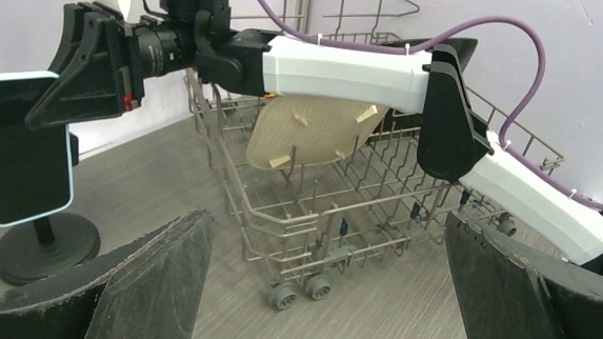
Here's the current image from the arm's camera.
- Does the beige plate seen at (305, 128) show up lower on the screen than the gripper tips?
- no
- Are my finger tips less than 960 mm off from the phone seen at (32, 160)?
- yes
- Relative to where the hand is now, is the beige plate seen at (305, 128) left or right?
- left
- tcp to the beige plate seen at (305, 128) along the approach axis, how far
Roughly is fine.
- 12 in
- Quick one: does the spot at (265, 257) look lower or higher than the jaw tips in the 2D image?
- lower
